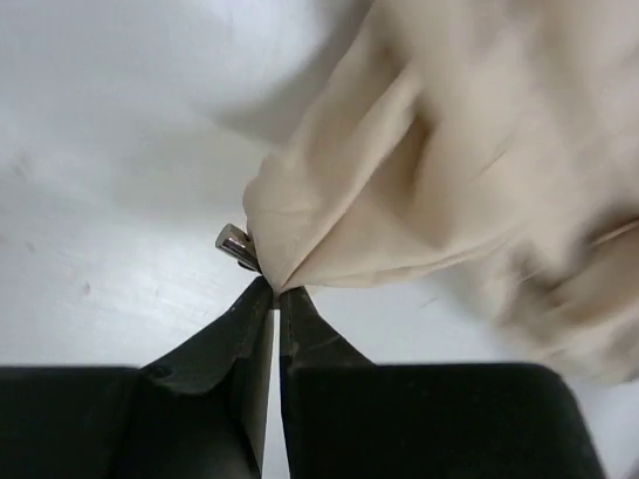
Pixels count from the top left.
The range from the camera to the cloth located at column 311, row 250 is 6 inches.
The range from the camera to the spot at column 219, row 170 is 9 inches.
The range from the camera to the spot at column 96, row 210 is 8 inches.
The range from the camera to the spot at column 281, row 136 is 10 inches.
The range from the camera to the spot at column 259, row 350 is 4 inches.
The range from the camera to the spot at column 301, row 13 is 9 inches.
